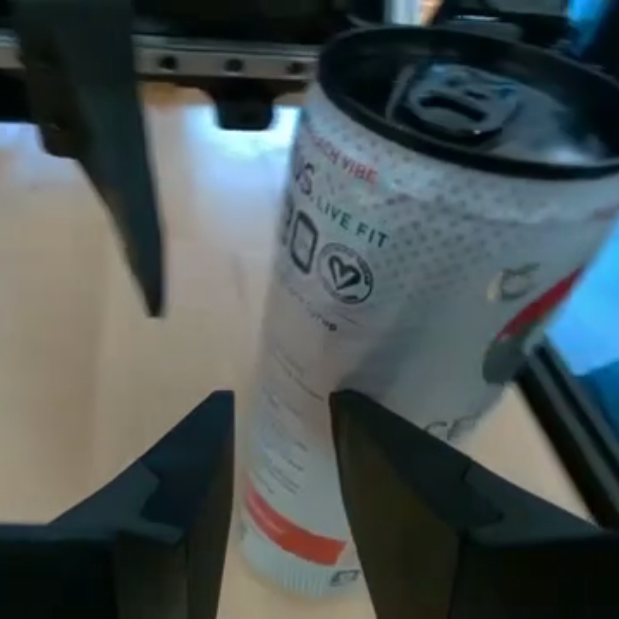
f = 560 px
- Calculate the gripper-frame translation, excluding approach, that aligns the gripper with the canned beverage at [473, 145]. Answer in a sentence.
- Along its own axes, the gripper should go toward the canned beverage by 0.027m to the right and 0.051m up.
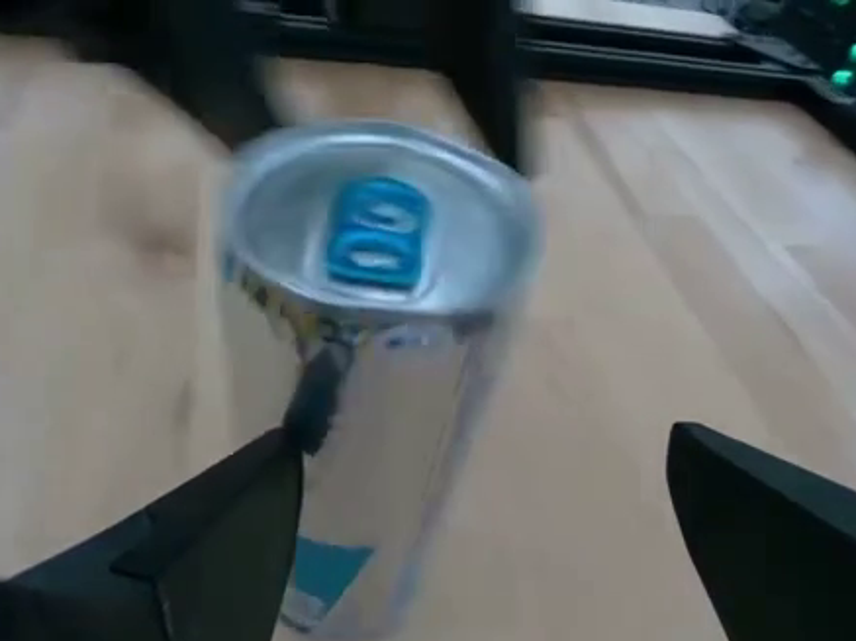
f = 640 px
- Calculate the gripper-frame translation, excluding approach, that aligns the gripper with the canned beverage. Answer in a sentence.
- Along its own axes, the gripper should go toward the canned beverage by 0.017m to the left and 0.036m up.
